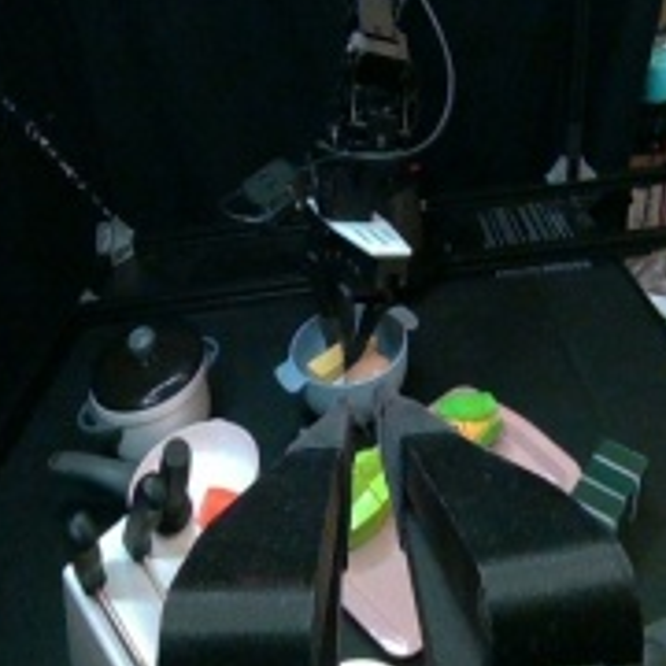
Depth reading at pixel column 501, row 179 (millimeters)? Approx. 973 mm
dist pixel column 286, row 290 to pixel column 138, row 5 (millimeters)? Approx. 413 mm
Does pixel column 101, row 590 appear deeper in the image than pixel column 286, row 290? Yes or no? No
distance from camera to pixel column 649, row 519 (millimeters)? Approx. 489 mm
What is the direct line distance between pixel column 501, row 179 and pixel column 12, row 290 (millimeters)? Approx. 752 mm
Pixel column 530, row 445 nearer to the lens than pixel column 138, row 5? Yes or no? Yes
